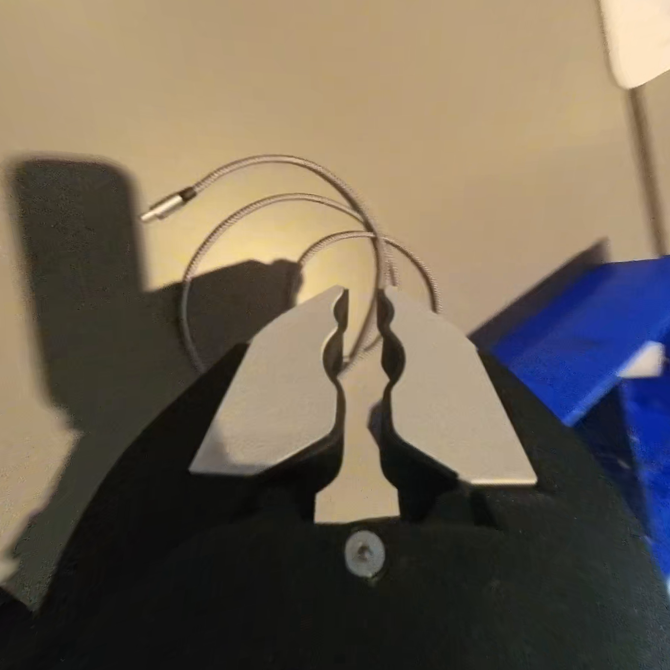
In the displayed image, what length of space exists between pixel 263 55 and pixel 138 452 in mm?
213

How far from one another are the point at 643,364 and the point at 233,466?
1.285 ft

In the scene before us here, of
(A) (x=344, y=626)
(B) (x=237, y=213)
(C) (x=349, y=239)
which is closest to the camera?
(A) (x=344, y=626)

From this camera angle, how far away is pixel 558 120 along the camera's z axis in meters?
0.27

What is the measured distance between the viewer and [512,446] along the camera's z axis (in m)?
0.07

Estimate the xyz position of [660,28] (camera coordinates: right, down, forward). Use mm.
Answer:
(315, -296, 288)

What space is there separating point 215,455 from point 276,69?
213mm

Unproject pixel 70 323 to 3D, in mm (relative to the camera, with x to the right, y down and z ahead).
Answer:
(-130, -7, 183)

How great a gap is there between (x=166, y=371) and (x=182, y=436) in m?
0.14

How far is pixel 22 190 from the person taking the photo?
166mm

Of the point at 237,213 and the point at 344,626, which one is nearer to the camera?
the point at 344,626

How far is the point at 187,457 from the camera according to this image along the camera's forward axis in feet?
0.23

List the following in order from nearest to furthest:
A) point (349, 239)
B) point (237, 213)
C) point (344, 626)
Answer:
point (344, 626), point (237, 213), point (349, 239)

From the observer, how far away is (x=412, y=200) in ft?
0.77

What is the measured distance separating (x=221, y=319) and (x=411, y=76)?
0.20 m

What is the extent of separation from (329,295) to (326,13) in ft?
0.63

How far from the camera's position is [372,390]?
254 mm

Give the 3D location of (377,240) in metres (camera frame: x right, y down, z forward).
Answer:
(0.030, -0.065, 0.227)

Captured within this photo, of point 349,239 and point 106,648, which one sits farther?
point 349,239

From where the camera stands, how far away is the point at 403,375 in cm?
8.3

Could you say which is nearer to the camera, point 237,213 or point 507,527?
point 507,527

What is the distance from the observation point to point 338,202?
8.50 inches

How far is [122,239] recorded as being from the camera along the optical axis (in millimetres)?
183
